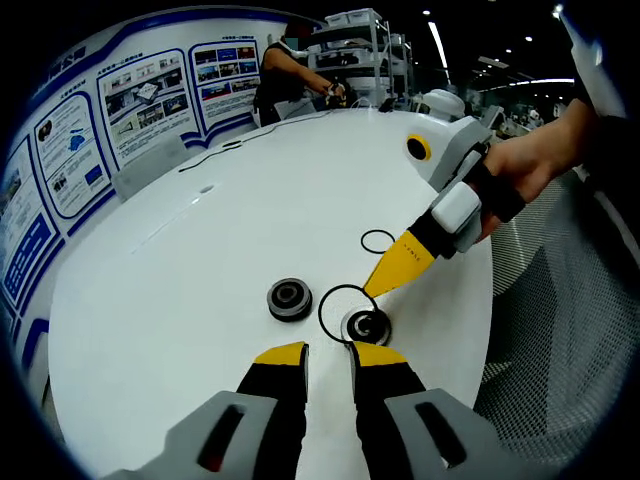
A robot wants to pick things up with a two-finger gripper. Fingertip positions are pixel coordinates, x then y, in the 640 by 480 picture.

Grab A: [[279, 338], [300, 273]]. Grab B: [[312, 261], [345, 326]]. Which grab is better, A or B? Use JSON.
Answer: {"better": "A", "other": "misses"}

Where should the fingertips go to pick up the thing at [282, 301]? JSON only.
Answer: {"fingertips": [[260, 315], [321, 290]]}

